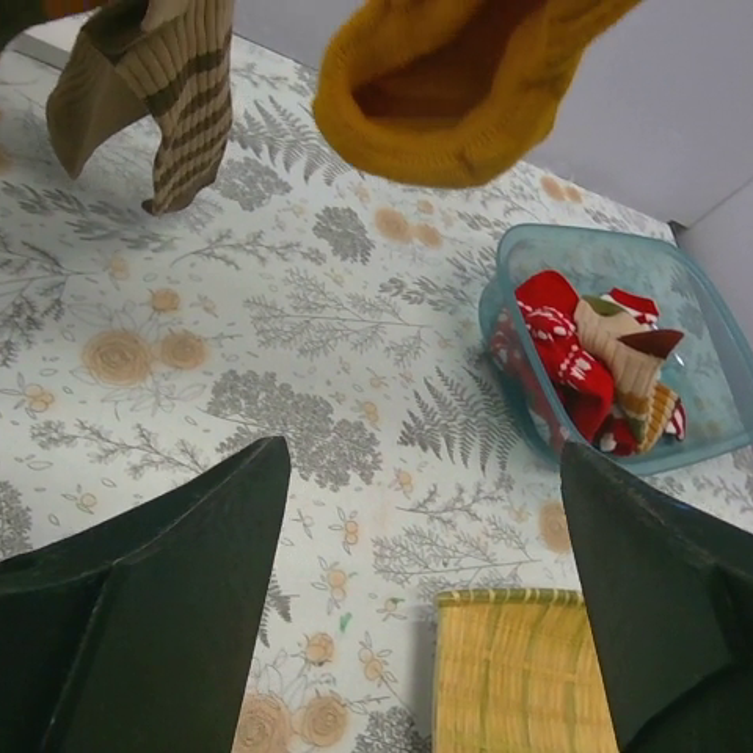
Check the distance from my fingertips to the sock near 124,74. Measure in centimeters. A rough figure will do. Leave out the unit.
28
